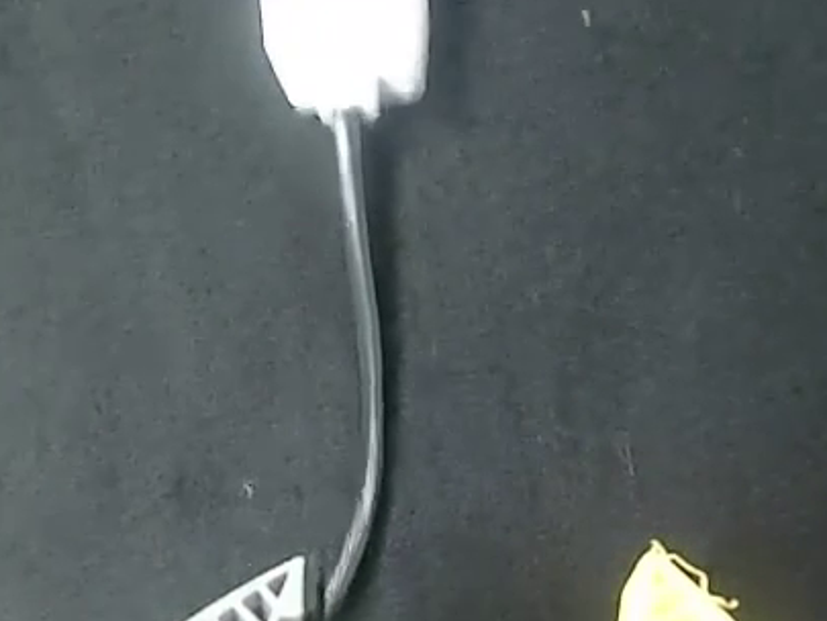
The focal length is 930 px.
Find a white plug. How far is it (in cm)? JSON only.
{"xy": [344, 7], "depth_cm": 16.9}
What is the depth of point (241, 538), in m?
0.17
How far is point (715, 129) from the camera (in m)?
0.17
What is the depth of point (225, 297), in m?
0.18
